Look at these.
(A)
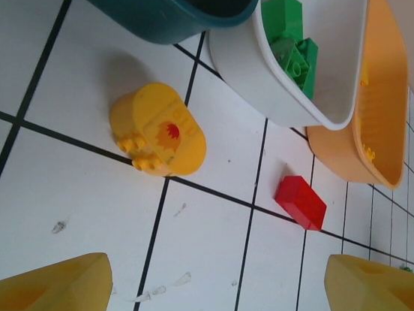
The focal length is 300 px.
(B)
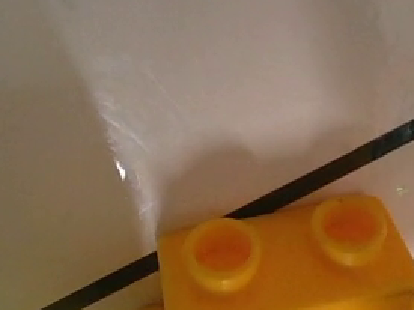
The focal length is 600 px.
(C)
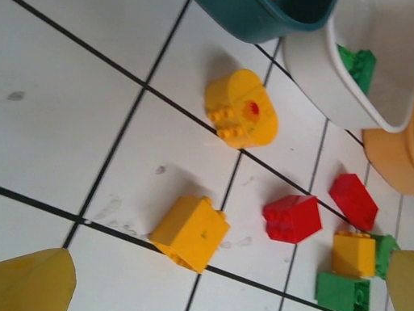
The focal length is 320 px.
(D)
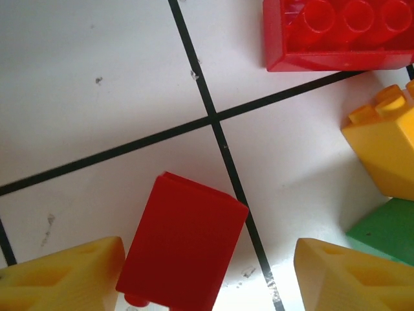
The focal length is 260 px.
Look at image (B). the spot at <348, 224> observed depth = 8 cm
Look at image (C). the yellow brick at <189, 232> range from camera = 21 cm
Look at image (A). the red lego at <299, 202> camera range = 29 cm
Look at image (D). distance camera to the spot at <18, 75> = 11 cm
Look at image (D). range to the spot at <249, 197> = 11 cm
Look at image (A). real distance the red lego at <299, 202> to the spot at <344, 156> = 8 cm
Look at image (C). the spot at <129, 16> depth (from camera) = 23 cm
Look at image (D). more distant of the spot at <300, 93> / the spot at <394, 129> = The spot at <300, 93>
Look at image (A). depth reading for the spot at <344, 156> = 33 cm
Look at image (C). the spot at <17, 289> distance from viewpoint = 7 cm
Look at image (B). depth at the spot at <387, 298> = 7 cm
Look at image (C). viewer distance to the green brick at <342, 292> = 30 cm
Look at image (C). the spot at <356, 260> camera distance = 32 cm
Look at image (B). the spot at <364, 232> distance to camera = 8 cm
